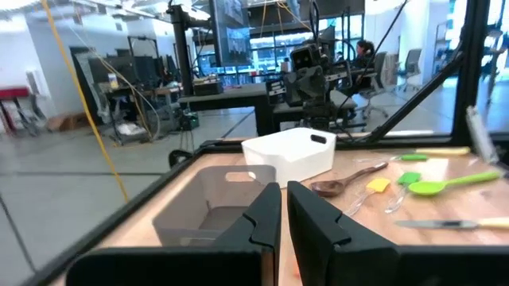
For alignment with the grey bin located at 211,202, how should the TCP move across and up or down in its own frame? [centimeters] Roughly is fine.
left: 10; down: 21
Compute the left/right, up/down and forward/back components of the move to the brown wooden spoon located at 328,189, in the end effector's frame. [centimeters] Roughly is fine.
right: 12; down: 19; forward: 34
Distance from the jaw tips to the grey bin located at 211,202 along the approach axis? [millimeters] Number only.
317
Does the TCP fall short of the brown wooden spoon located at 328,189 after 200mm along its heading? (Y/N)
Y
